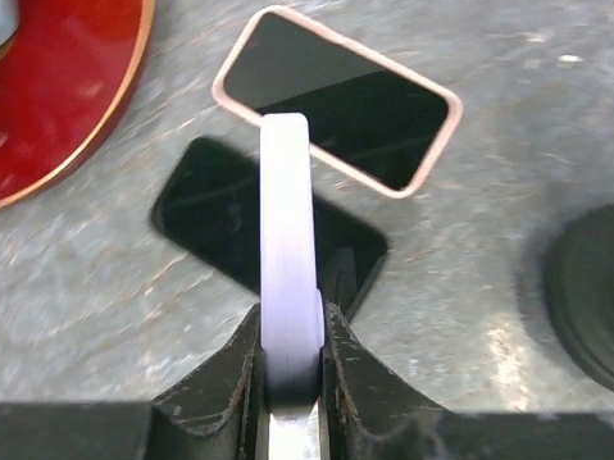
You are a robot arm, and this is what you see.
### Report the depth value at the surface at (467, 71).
33.1 cm

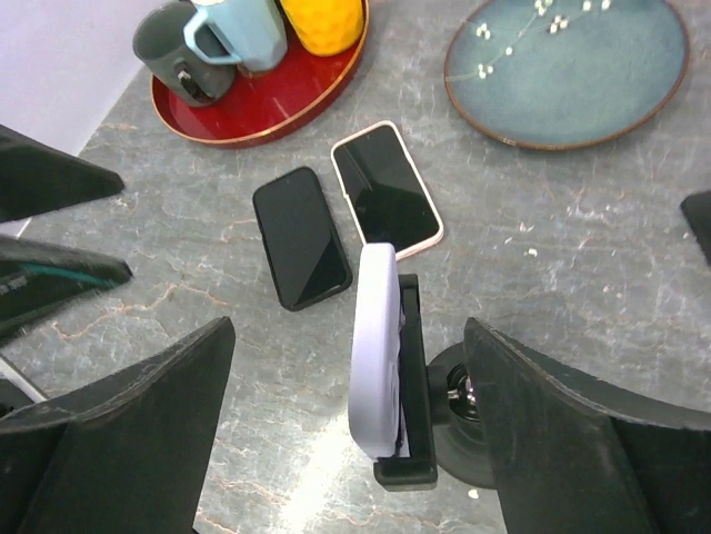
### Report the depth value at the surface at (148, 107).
59.7 cm

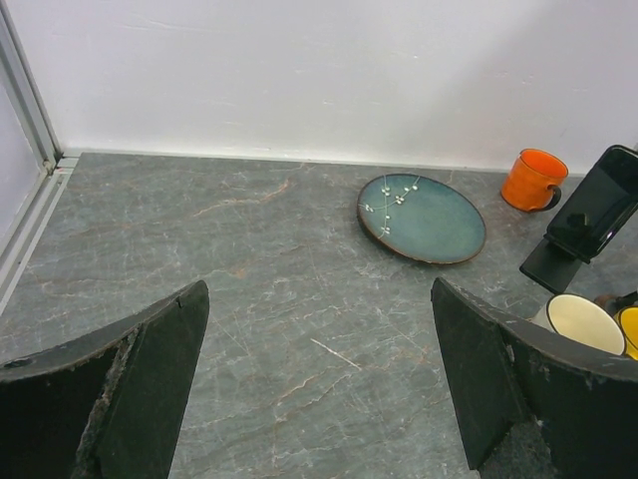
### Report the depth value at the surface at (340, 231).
61.0 cm

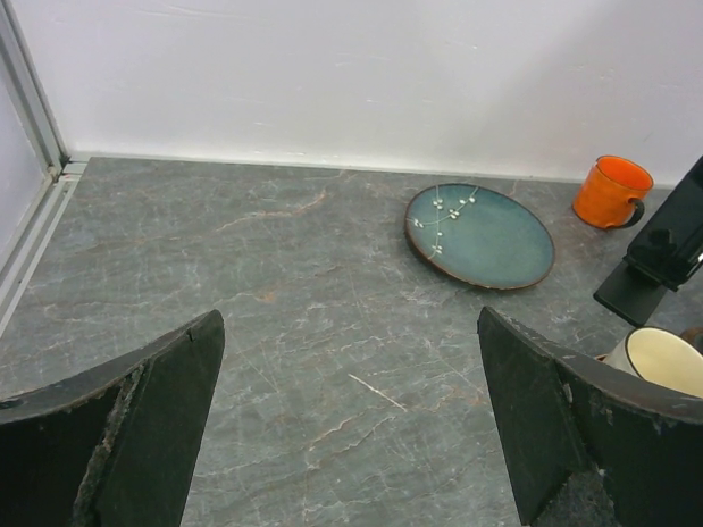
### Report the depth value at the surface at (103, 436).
7.9 cm

